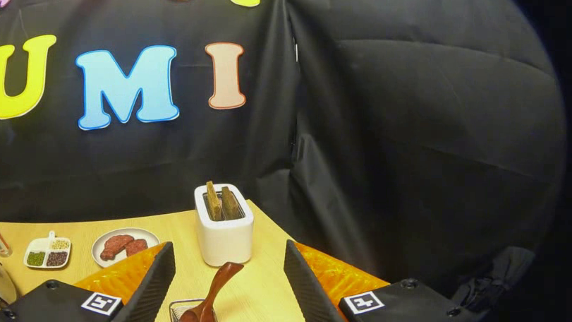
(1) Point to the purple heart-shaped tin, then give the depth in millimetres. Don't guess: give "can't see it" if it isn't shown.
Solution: can't see it
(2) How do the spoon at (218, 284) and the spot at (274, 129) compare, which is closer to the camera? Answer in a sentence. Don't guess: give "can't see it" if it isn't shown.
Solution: That would be the spoon at (218, 284).
